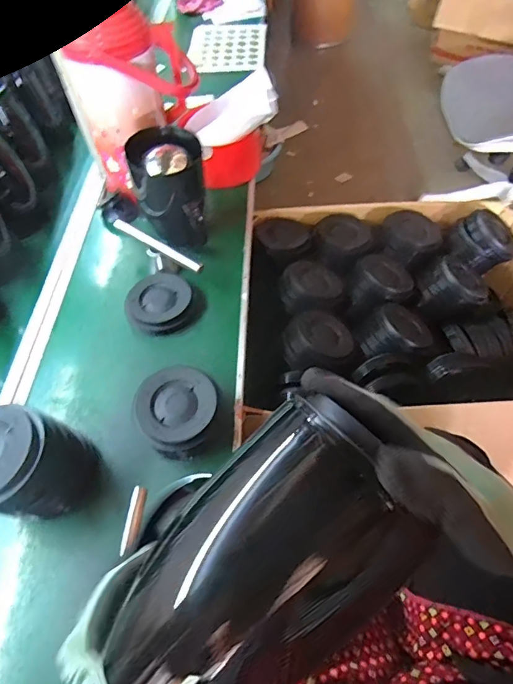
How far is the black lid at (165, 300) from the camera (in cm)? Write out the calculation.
Opposite edges: (124, 305), (205, 305)
True size ≈ 13.9 cm
Apparent size = 205 - 124 = 81 px
Focal length ≈ 440 px
Distance = focal length × true size / apparent size = 440 × 13.9 / 81 = 75.5 cm
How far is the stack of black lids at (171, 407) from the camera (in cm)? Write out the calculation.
Opposite edges: (178, 365), (178, 460)
True size ≈ 13.1 cm
Apparent size = 460 - 365 = 95 px
Distance = focal length × true size / apparent size = 440 × 13.1 / 95 = 60.7 cm
